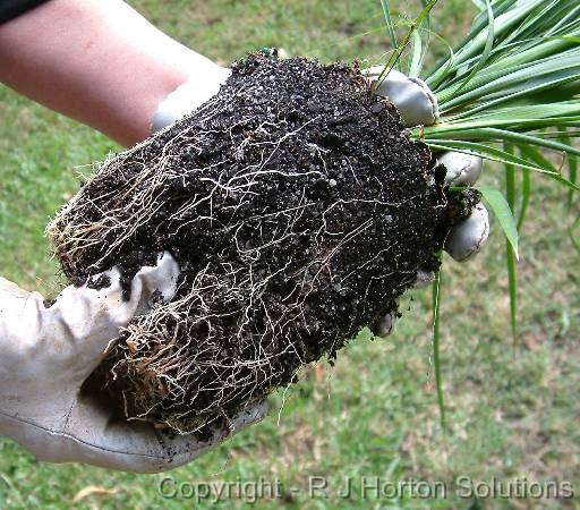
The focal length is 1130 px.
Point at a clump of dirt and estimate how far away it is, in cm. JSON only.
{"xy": [256, 235], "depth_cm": 57.7}
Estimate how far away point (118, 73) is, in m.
0.675
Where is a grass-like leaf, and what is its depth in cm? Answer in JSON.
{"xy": [511, 247], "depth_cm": 66.2}
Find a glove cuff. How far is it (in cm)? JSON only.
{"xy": [188, 96], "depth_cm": 66.7}
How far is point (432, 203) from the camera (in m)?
0.623
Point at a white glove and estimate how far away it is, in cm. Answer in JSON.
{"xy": [454, 163], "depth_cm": 63.8}
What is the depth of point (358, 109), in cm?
60.4
